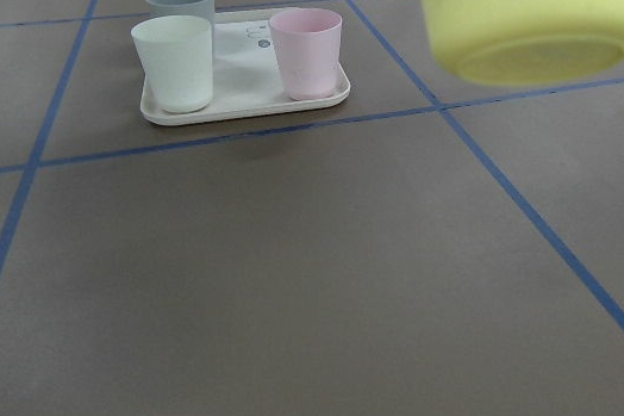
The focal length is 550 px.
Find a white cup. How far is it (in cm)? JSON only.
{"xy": [172, 44], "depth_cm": 52.1}
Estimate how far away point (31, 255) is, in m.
0.397
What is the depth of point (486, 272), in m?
0.389
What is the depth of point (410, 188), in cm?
47.0
